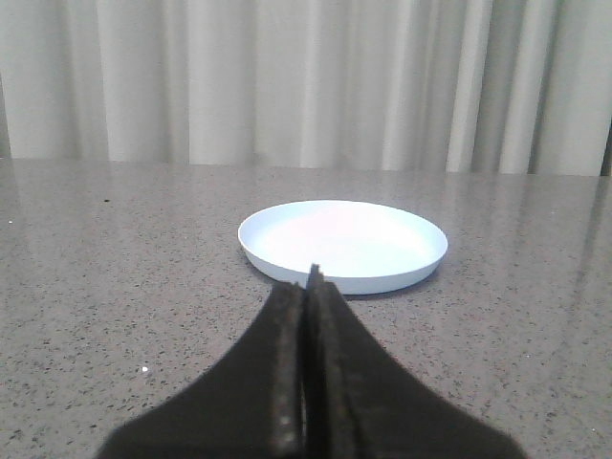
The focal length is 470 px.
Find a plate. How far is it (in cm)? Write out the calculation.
Position in the image: (368, 248)
Edges: (240, 242), (445, 252)
Size in the image = √((445 - 240)² + (252 - 242)²) = 205 px
Physical size ≈ 17.5 cm
Distance from the camera = focal length · physical size / size in the image = 470 · 17.5 / 205 = 40.1 cm
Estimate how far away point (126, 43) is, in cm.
70.2
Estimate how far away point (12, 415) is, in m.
0.228
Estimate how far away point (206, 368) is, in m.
0.263
